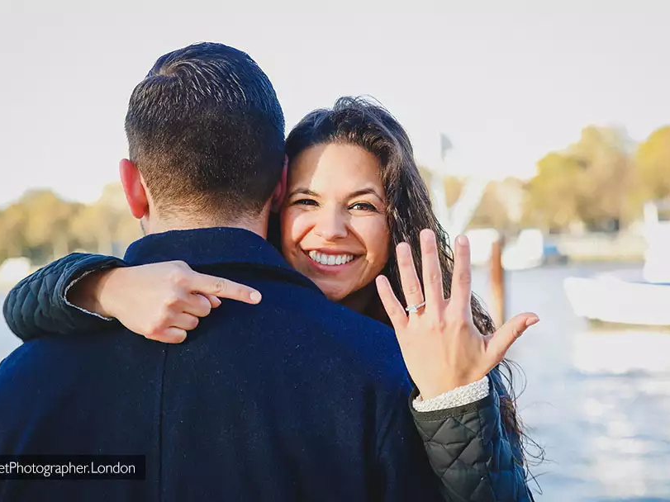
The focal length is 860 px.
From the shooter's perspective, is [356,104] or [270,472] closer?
[270,472]

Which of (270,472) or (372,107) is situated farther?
(372,107)

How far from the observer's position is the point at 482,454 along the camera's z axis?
144 cm

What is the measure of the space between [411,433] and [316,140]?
111 cm

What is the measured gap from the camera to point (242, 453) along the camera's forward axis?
56.0 inches

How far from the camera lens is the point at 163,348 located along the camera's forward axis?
58.0 inches

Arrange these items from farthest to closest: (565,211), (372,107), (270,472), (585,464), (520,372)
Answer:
(565,211) > (520,372) > (585,464) > (372,107) > (270,472)

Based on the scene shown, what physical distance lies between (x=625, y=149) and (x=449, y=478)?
6187 centimetres

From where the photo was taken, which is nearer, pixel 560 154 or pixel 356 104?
pixel 356 104

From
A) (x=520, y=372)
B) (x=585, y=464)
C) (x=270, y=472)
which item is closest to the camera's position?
(x=270, y=472)

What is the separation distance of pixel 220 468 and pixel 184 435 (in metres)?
0.08

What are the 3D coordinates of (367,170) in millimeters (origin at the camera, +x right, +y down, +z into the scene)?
(89, -222, 2363)

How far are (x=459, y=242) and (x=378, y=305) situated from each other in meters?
1.21

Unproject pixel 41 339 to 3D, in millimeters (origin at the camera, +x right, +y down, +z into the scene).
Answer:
(-539, 163, 1577)

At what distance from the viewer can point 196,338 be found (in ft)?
4.85

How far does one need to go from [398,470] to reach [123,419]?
47 centimetres

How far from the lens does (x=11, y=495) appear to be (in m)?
1.47

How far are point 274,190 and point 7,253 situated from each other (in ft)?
187

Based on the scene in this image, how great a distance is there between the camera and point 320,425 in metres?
1.43

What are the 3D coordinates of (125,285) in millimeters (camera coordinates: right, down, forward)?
(-384, 63, 1570)

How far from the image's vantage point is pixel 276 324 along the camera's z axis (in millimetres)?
1484

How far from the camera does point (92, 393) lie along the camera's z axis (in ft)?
4.80

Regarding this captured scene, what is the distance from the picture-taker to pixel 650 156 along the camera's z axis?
49.0 m
